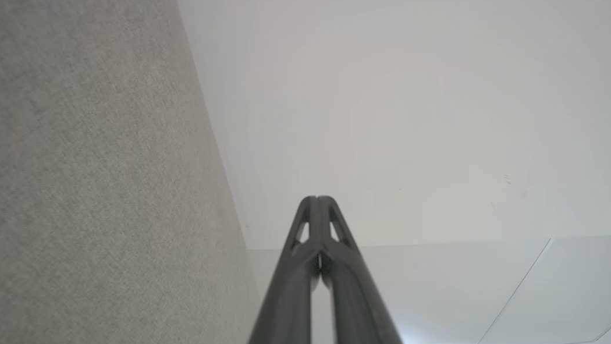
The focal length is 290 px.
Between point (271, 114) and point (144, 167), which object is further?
point (271, 114)

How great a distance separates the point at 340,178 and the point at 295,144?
13.4 cm

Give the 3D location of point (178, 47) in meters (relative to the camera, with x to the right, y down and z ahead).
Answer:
(-0.142, -0.141, 0.320)

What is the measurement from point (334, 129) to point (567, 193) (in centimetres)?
56.3

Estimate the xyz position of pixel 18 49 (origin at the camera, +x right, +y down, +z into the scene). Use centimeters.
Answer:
(-14.3, -6.1, 13.8)

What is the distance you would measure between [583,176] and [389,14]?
56.9cm

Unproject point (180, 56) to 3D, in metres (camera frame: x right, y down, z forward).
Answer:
(-0.141, -0.131, 0.321)

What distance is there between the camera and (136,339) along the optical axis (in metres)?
0.227

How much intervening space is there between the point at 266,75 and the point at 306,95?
82 mm

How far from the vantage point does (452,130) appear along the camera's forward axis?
1.779 ft

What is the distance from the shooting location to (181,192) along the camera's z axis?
0.985 feet

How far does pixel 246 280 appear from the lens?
0.568m

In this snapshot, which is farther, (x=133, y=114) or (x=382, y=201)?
(x=382, y=201)

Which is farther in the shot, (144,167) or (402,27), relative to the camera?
(402,27)

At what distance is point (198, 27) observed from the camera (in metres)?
0.490

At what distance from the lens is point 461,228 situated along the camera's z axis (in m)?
0.719

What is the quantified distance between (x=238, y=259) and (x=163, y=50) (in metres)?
0.363

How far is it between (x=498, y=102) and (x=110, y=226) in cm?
58.1

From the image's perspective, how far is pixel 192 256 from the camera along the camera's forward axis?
321 millimetres

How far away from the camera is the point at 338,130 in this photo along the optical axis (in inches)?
22.96

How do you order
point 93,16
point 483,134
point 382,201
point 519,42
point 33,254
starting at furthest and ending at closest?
point 382,201
point 483,134
point 519,42
point 93,16
point 33,254

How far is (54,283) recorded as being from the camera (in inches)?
6.33

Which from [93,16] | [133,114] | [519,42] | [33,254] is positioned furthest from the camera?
[519,42]
